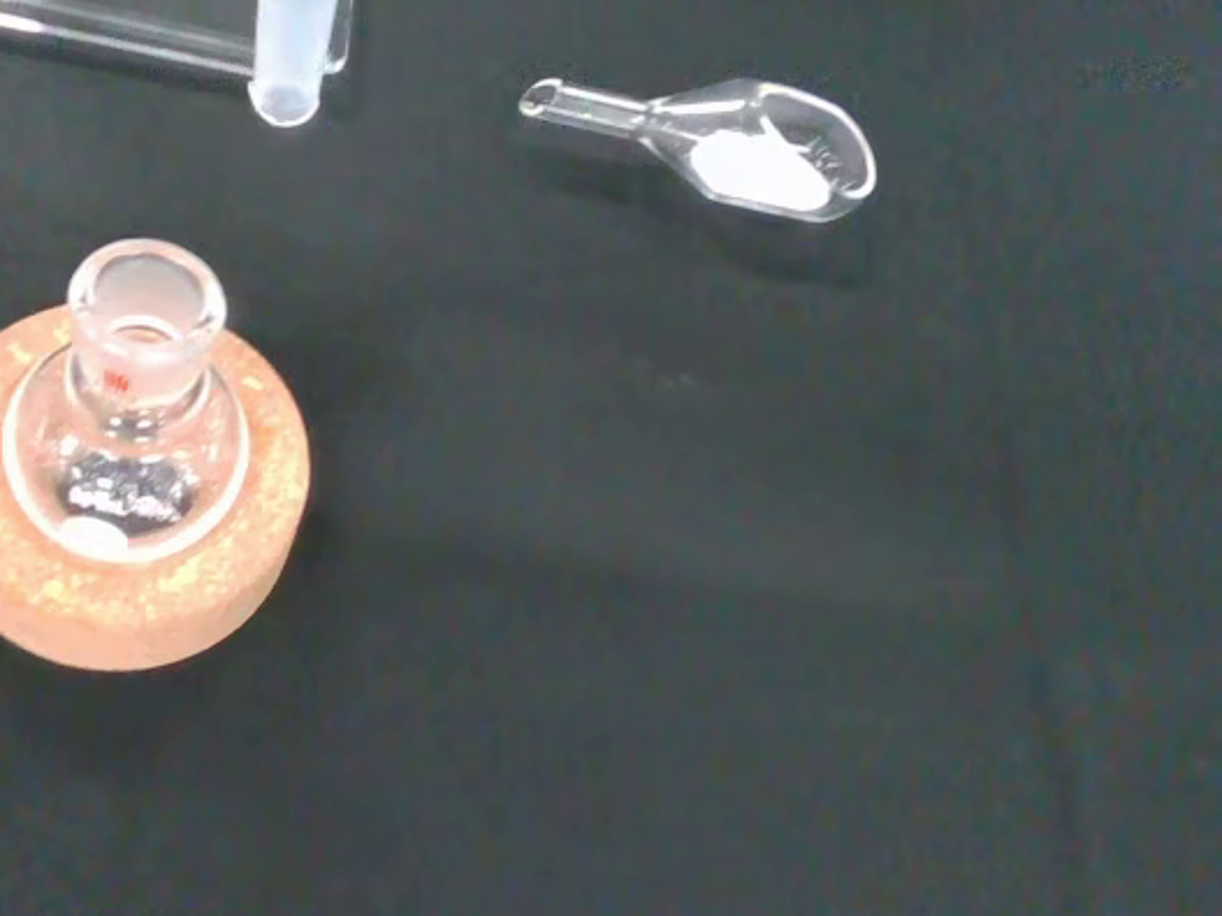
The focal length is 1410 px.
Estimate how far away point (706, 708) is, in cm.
34.4
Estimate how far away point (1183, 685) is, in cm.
38.5
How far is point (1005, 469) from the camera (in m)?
0.402
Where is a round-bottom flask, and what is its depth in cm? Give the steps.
Position in the image: (126, 432)
Opposite edges: (44, 359), (247, 461)
Apparent span = √((247 − 44)² + (461 − 359)²) = 227 px
Physical span ≈ 4.6 cm
Depth = focal length × physical span ÷ apparent span = 1410 × 4.6 ÷ 227 = 28.6 cm
